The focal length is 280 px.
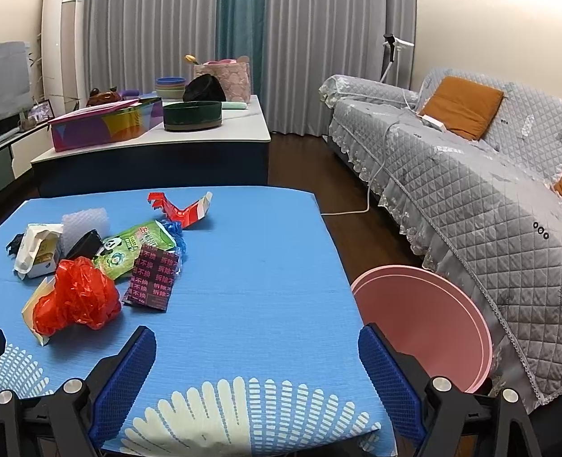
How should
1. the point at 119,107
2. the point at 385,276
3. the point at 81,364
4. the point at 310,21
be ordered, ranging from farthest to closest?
the point at 310,21 > the point at 119,107 > the point at 385,276 > the point at 81,364

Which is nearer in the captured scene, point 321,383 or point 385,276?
point 321,383

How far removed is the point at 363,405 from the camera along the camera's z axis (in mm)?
201

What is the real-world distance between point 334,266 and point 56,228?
40.0cm

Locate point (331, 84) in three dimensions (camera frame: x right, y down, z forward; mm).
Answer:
(367, -1002, 1711)

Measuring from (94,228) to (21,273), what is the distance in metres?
0.140

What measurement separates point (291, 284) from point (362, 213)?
942mm

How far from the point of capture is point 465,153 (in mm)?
727

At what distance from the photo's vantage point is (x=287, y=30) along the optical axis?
1.839 metres

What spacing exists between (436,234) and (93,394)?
85.9 cm

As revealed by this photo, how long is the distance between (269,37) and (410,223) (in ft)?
6.169

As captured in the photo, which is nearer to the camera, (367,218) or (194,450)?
(194,450)

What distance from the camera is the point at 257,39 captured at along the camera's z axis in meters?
1.842

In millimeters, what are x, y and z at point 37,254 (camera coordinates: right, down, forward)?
(-347, 27, 281)

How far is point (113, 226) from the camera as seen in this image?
0.406 metres

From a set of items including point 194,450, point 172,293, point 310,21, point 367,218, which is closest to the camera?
point 194,450

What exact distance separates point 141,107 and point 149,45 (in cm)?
190.5

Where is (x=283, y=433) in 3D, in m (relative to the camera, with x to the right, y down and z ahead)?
(0.006, 0.162, 0.175)

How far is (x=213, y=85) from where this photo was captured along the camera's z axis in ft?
2.742

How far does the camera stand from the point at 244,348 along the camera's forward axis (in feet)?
0.808

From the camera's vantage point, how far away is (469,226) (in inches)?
23.38

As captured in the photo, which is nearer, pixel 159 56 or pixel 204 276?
pixel 204 276

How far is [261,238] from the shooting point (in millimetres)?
407
